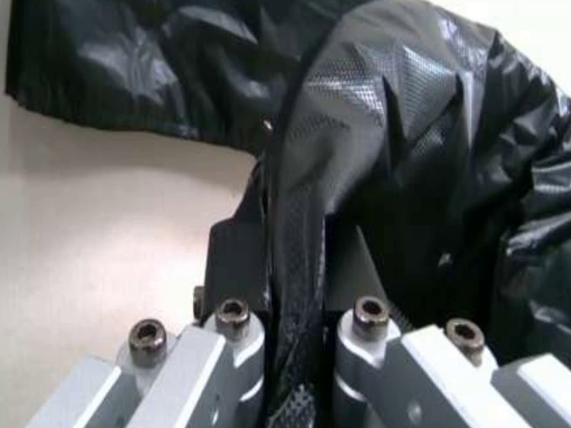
measured depth of pixel [314, 197] ... 11.7 cm
the bag located at [446, 153] observed depth ... 15.9 cm
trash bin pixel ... not in view
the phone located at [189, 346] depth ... not in view
